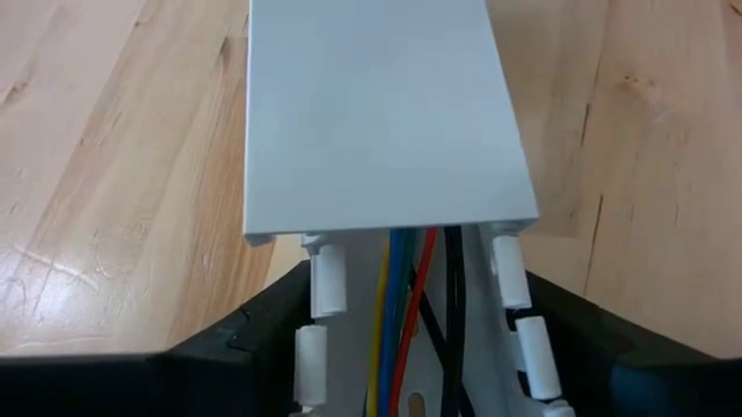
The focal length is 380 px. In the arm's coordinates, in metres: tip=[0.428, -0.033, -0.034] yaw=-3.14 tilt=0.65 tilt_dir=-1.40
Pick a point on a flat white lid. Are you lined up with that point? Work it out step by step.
Flat white lid: pixel (371, 116)
Spot straight below the gripper: (409, 277)
Error right in the image ≈ -0.005 m
Error up in the image ≈ 0.030 m
Image right, in the arm's axes = (cos(yaw), sin(yaw)) = (cos(-3.14), sin(-3.14)) = (-1.000, -0.002)
Image up, in the arm's axes = (-sin(yaw), cos(yaw)) = (0.002, -1.000)
Move = error right * image right + error up * image up = -0.005 * (-1.000, -0.002) + 0.030 * (0.002, -1.000) = (0.005, -0.030) m
Target = tip + move = (0.428, -0.033) + (0.005, -0.030) = (0.433, -0.063) m
Distance to move = sqrt(0.005^2 + (-0.030)^2) = 0.030 m
Lined up (within 0.02 m)? 0.030 >= 0.02, so no
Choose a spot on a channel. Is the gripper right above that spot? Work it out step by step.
Channel: pixel (327, 284)
Spot straight below the gripper: (409, 277)
Error right in the image ≈ -0.015 m
Error up in the image ≈ -0.005 m
Image right, in the arm's axes = (cos(yaw), sin(yaw)) = (cos(-3.14), sin(-3.14)) = (-1.000, -0.002)
Image up, in the arm's axes = (-sin(yaw), cos(yaw)) = (0.002, -1.000)
Move = error right * image right + error up * image up = -0.015 * (-1.000, -0.002) + (-0.005) * (0.002, -1.000) = (0.015, 0.005) m
Target = tip + move = (0.428, -0.033) + (0.015, 0.005) = (0.443, -0.028) m
Distance to move = sqrt(0.015^2 + 0.005^2) = 0.016 m
Lined up (within 0.02 m)? 0.016 < 0.02, so yes
